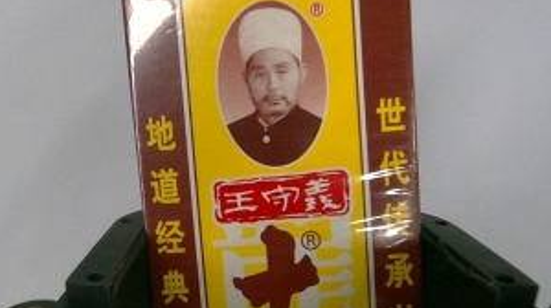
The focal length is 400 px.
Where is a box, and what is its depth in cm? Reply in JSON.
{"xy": [272, 76], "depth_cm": 7.4}
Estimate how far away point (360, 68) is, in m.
0.073
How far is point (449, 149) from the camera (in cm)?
15.5
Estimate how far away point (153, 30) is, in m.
0.073
